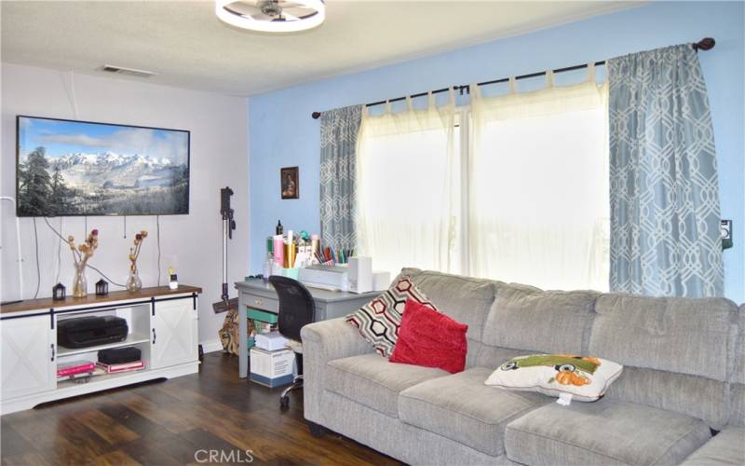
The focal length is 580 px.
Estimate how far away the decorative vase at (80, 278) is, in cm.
444.9
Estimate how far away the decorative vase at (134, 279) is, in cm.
477.0
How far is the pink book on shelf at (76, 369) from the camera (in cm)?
425.4
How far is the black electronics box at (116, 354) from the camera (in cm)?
446.9
